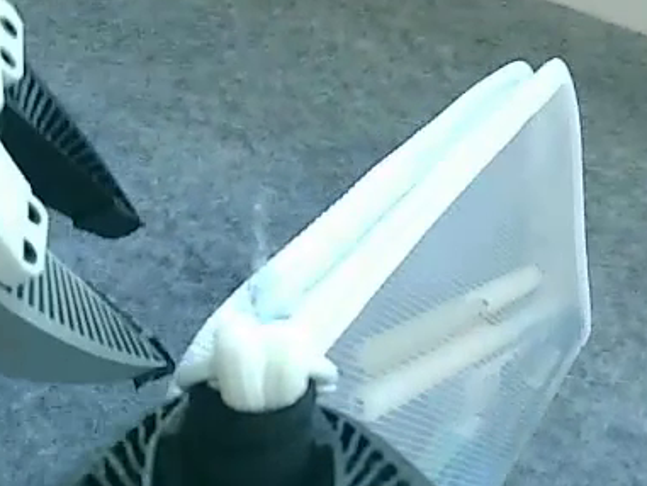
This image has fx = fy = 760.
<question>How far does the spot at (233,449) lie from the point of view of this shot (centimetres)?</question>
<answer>11.2 centimetres</answer>
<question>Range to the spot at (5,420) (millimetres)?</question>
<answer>272 millimetres</answer>
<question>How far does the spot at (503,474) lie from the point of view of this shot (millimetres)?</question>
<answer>283 millimetres</answer>
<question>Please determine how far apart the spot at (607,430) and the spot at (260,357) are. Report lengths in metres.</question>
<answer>0.236 metres</answer>
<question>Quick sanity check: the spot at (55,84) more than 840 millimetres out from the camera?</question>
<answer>no</answer>
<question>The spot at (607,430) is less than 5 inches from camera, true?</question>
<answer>no</answer>
